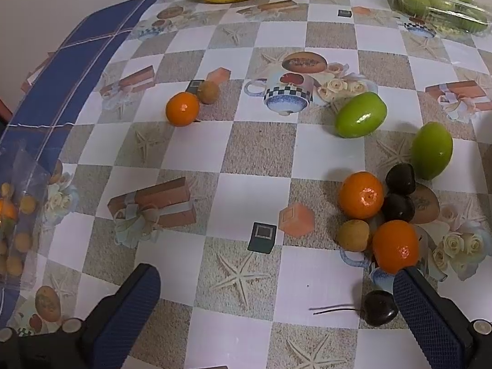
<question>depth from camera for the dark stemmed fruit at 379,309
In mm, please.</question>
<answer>Roughly 179 millimeters.</answer>
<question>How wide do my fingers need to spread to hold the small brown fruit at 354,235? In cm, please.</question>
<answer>Approximately 2.6 centimeters.</answer>
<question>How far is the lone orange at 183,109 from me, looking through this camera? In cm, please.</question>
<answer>27.1 centimeters or so.</answer>
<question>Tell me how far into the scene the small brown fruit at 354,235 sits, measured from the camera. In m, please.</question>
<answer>About 0.204 meters.</answer>
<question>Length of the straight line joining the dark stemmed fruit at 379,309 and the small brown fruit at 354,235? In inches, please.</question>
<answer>It comes to 2.3 inches.</answer>
